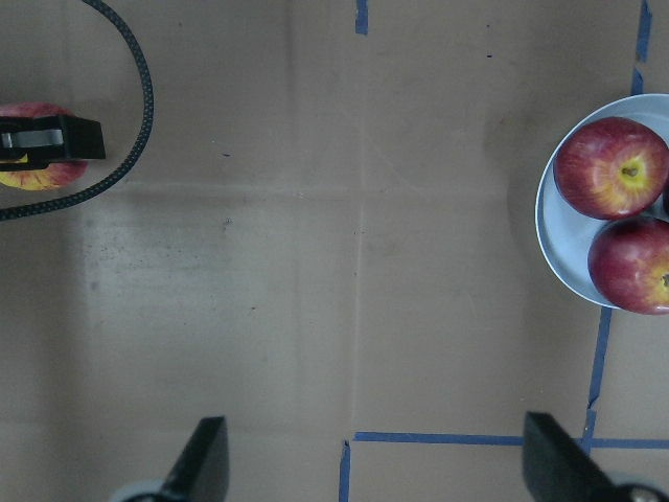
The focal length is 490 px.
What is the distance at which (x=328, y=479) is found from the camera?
1.605 feet

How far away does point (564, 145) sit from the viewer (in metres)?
0.382

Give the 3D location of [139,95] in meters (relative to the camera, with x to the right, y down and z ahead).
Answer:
(-0.171, -0.136, 0.421)

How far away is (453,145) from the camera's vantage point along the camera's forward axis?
425 mm

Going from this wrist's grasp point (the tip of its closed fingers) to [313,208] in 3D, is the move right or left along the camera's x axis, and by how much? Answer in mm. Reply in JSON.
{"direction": "left", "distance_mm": 33}

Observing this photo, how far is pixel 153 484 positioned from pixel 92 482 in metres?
0.063

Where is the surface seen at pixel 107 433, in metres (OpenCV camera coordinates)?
(-0.228, 0.180, 0.482)

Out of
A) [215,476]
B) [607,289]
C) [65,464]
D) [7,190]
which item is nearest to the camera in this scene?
[215,476]

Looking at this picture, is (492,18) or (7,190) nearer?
(492,18)

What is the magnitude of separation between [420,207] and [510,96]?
0.121m

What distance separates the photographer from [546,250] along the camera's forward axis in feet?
1.378

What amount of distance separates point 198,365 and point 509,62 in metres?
0.393

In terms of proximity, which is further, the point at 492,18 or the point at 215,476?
the point at 492,18

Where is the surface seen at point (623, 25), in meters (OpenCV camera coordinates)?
(0.241, -0.190, 0.403)

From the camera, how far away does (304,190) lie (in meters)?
0.434

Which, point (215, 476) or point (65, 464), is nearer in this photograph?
point (215, 476)

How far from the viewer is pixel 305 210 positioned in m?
0.438

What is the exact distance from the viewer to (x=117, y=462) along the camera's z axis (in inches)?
19.20

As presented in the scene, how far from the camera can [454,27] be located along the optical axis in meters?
0.406

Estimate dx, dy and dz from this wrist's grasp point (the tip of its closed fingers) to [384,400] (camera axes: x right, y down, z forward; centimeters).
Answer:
(3.5, 8.6, 31.2)

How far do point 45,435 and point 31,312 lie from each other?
129 millimetres

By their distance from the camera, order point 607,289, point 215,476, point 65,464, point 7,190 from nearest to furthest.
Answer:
point 215,476
point 607,289
point 7,190
point 65,464

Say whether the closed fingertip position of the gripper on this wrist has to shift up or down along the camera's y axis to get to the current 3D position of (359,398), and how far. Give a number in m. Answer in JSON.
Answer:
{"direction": "down", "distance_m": 0.085}

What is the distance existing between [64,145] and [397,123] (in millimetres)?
261

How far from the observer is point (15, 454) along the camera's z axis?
0.487 metres

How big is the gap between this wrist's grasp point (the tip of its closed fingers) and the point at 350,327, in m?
0.298

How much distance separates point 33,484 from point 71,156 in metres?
0.359
